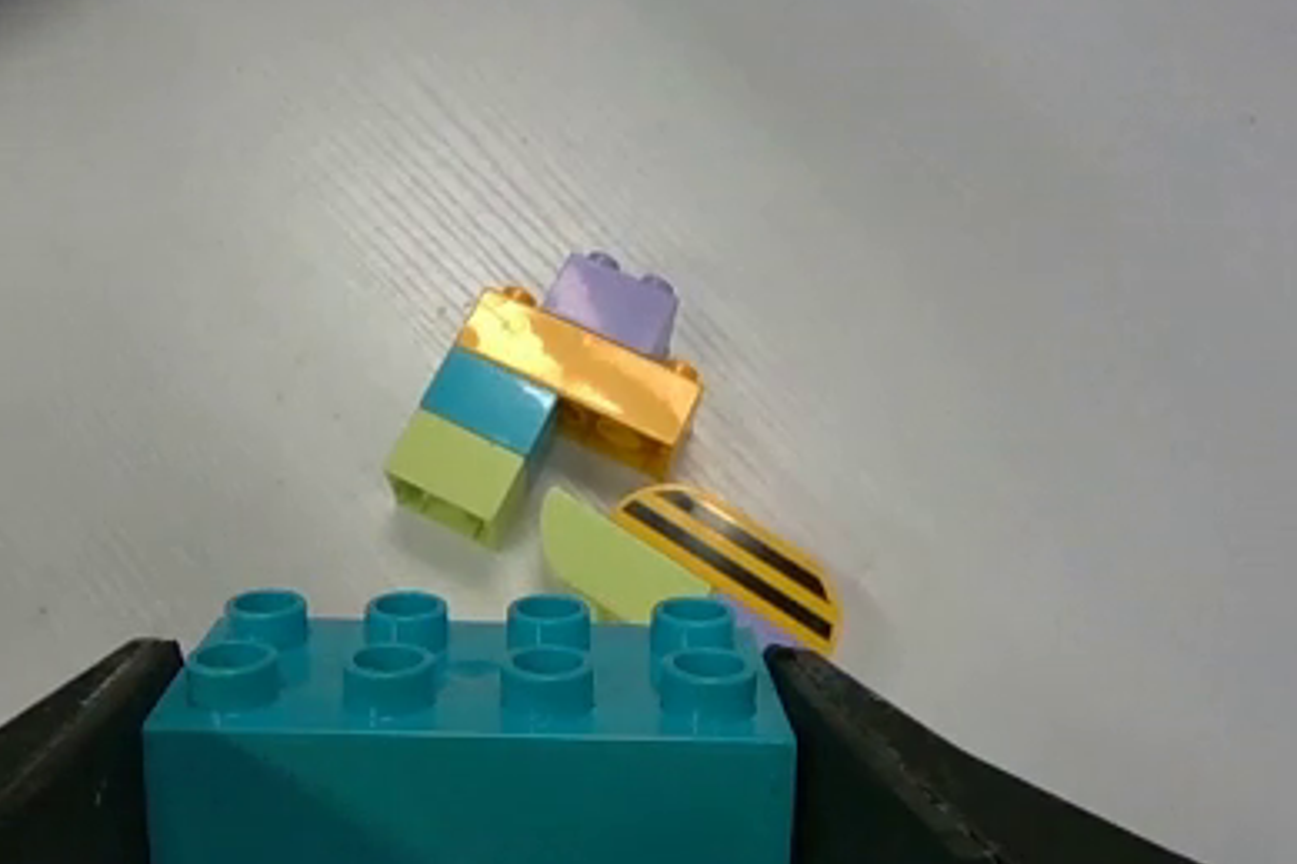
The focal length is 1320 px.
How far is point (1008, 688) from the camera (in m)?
0.336
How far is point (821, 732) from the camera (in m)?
0.118
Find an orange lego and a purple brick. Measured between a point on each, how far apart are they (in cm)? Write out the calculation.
Orange lego: pixel (628, 408), depth ≈ 33.2 cm
Purple brick: pixel (605, 301), depth ≈ 34.2 cm
Difference across the image ≈ 2.9 cm
Depth difference = 34.2 − 33.2 = 1.0 cm
Straight-line distance = √(difference across the image² + depth difference²) = √(2.9² + 1.0²) = 3.1 cm
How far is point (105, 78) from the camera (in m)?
0.409
